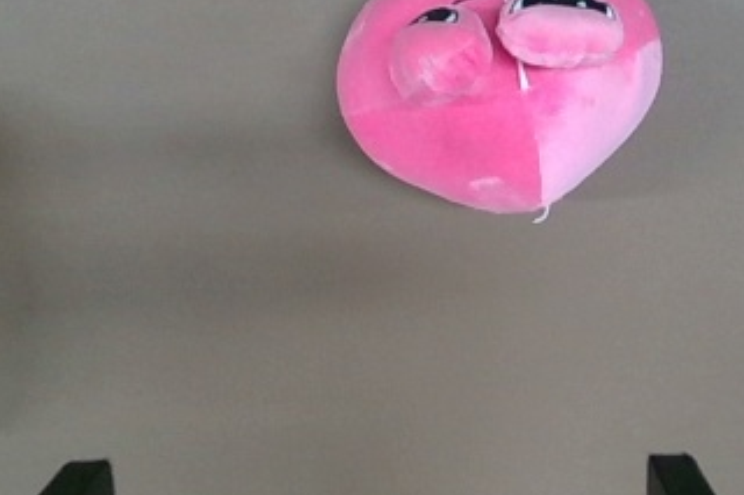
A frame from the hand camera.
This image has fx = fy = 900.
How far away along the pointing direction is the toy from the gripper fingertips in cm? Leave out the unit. 28.4
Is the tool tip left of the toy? yes
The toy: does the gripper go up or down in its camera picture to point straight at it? up
